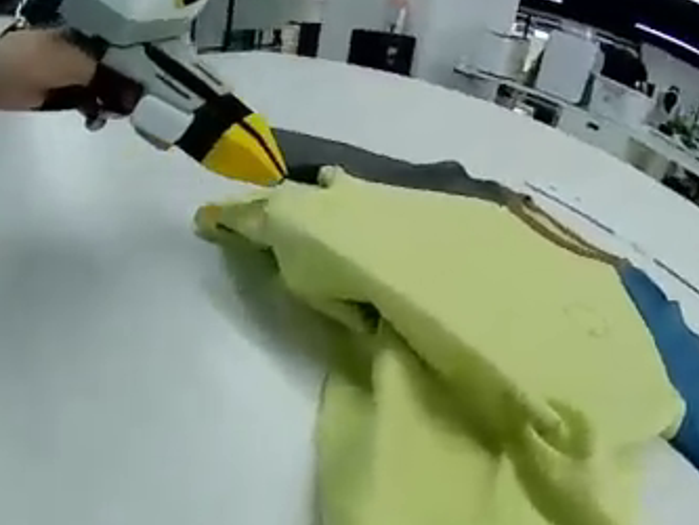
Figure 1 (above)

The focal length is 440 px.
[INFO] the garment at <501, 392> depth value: 163 mm
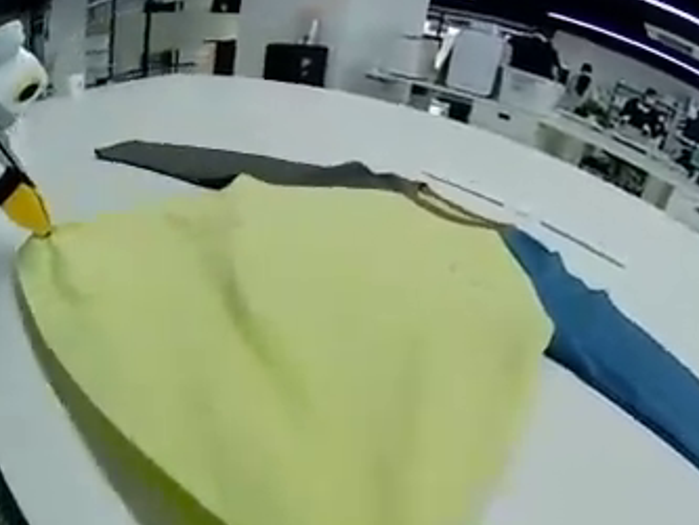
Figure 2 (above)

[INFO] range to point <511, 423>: 213 mm
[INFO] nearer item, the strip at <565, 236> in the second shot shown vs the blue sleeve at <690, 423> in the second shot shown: The blue sleeve
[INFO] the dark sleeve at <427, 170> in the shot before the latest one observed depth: 435 mm
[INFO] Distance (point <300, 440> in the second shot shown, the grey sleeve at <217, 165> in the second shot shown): 429 mm
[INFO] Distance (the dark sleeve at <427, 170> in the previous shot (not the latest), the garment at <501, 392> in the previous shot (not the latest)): 308 mm
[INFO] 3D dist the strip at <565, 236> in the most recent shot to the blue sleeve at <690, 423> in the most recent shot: 308 mm
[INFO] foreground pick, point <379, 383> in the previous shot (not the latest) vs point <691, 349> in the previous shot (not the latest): Point <379, 383> in the previous shot (not the latest)
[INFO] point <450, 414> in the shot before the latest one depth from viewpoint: 173 mm
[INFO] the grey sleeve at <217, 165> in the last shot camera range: 533 mm
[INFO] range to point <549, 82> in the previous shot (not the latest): 2186 mm
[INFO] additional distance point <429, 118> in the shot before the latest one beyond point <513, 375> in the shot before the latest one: 582 mm
